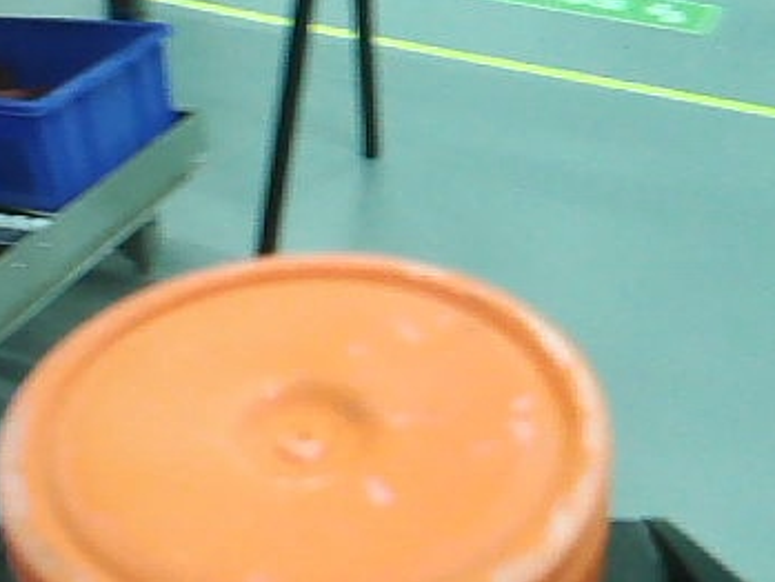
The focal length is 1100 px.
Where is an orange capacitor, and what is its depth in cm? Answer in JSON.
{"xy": [305, 534], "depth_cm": 7.8}
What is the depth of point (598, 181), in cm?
237.2
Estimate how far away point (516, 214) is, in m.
2.22
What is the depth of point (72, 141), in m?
1.65
